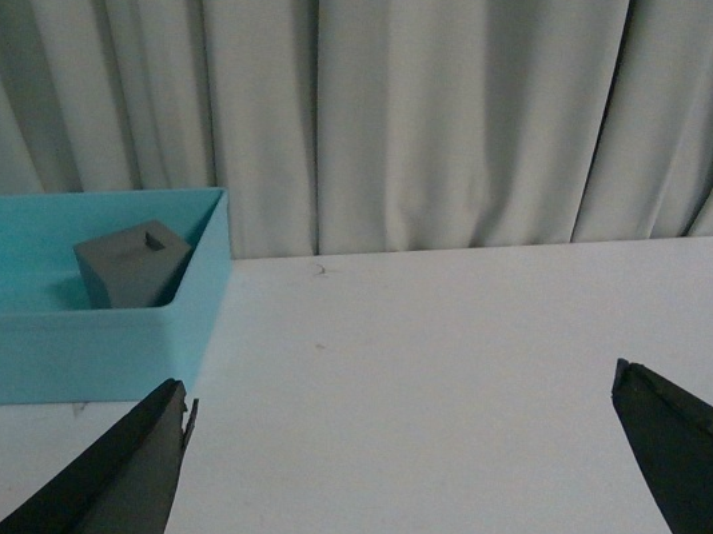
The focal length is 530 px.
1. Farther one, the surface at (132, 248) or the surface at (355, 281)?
the surface at (355, 281)
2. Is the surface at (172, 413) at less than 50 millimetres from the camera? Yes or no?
No.
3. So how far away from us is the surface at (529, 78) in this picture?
I'd say 548 millimetres.
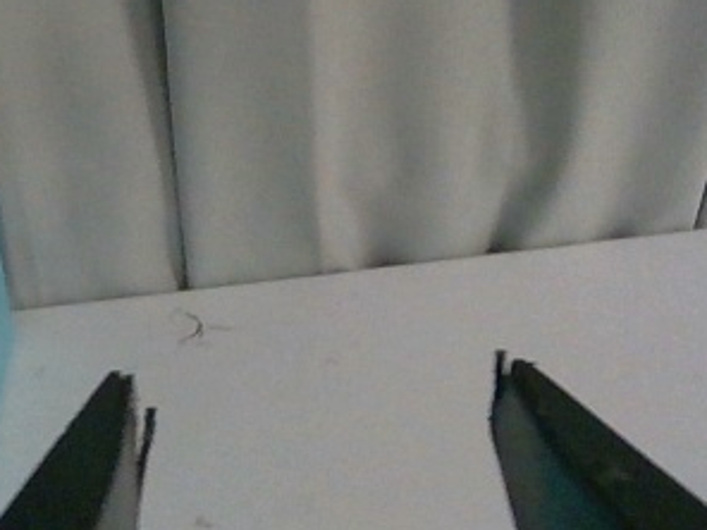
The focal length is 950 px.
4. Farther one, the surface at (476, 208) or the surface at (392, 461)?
the surface at (476, 208)
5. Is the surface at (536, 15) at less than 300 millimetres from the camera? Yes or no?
No.
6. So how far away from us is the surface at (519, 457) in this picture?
I'd say 97 millimetres.
